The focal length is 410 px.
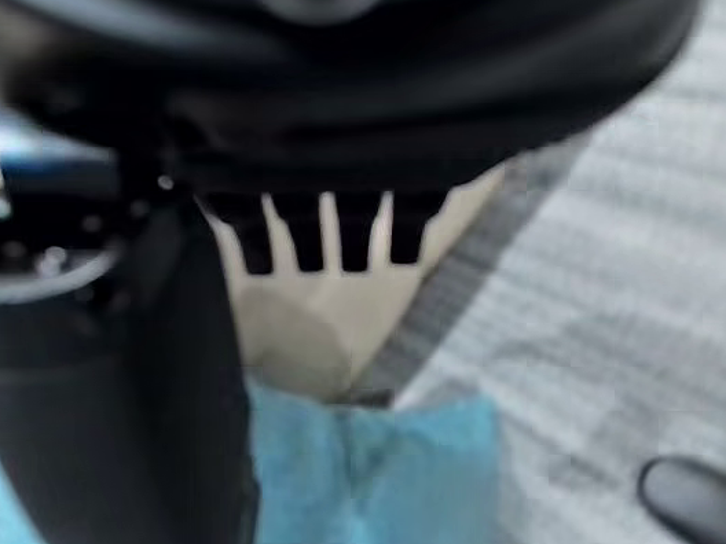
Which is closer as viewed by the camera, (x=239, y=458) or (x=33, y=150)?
(x=33, y=150)

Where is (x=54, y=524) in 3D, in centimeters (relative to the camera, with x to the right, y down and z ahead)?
(-5.0, 4.1, 6.5)

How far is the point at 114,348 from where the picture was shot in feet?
0.18

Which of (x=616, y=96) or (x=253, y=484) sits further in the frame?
(x=253, y=484)

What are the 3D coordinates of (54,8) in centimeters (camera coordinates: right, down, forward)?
(-3.1, -2.7, 4.1)

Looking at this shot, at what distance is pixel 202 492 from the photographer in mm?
76

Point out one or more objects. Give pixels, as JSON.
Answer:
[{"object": "cushion", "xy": [373, 489]}]

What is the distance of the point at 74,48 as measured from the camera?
43 mm

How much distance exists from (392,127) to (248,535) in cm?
9.1

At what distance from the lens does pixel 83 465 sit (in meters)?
0.06

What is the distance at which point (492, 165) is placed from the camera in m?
0.07

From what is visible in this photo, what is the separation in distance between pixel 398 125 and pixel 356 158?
0.01 meters

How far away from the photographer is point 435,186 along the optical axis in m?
0.08

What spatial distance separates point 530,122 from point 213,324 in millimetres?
63

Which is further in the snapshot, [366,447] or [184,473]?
[366,447]

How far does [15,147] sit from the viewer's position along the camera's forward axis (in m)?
0.06

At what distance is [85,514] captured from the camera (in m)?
0.07

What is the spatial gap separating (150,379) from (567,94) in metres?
0.07
